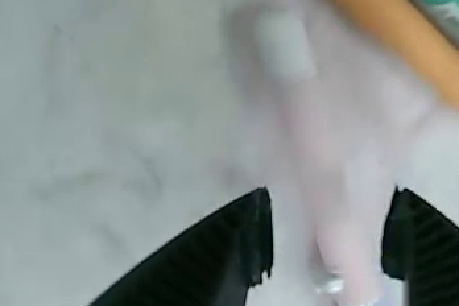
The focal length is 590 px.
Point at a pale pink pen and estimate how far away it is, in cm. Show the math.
Position in the image: (339, 236)
Edge pixels: (310, 234), (361, 217)
Size in the image = sqrt((361 - 310)^2 + (234 - 217)^2) = 54 px
Physical size: about 1.3 cm
Distance = focal length * physical size / size in the image = 590 * 1.3 / 54 = 14.2 cm
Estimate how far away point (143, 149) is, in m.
0.138
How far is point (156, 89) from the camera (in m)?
0.136
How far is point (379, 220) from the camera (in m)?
0.149
